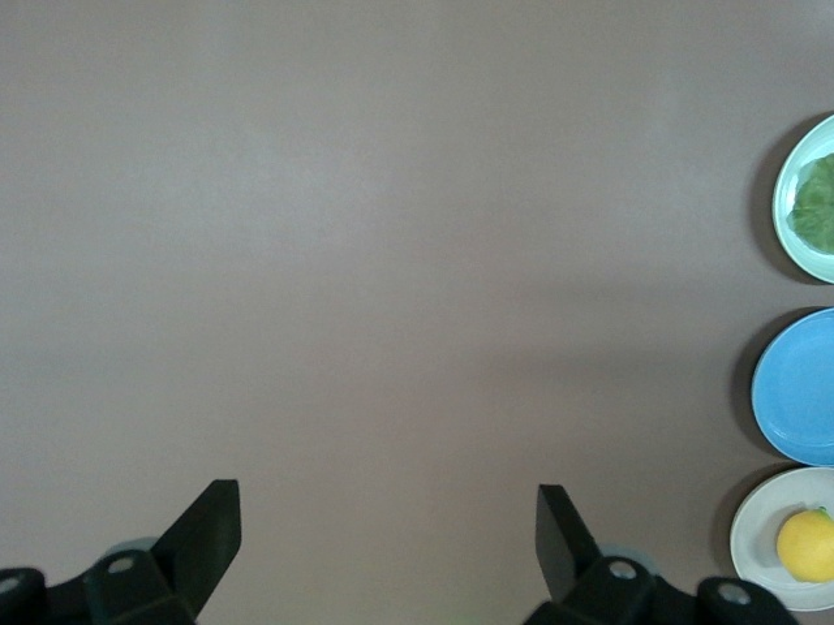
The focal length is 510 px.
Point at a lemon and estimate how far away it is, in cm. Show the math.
Pixel: (808, 543)
Opposite edges: (804, 511), (804, 581)
Size in the image = 581 - 511 = 70 px
Real size ≈ 8.2 cm
Distance = focal length * real size / size in the image = 510 * 8.2 / 70 = 59.7 cm
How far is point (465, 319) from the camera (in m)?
0.618
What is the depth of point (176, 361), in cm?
63.7
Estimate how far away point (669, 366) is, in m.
0.620
